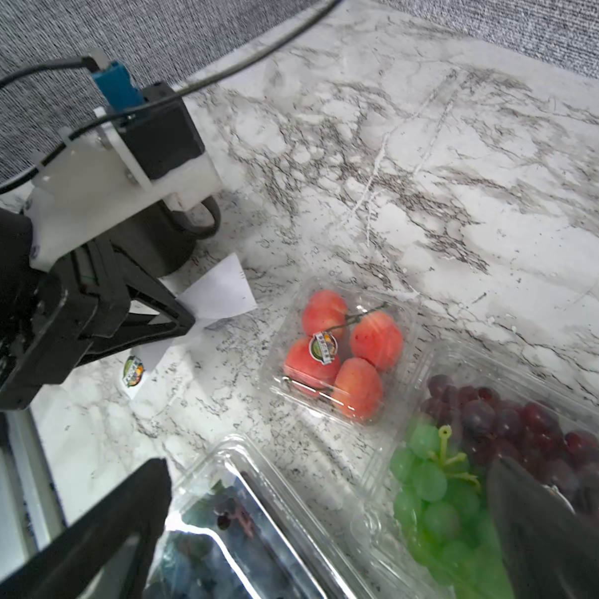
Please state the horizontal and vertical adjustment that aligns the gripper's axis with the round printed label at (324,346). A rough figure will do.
left 0.01 metres, then down 0.06 metres

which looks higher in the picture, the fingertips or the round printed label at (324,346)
the round printed label at (324,346)

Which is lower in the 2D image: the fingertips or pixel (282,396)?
the fingertips

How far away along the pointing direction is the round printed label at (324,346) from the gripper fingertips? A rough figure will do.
0.15 metres

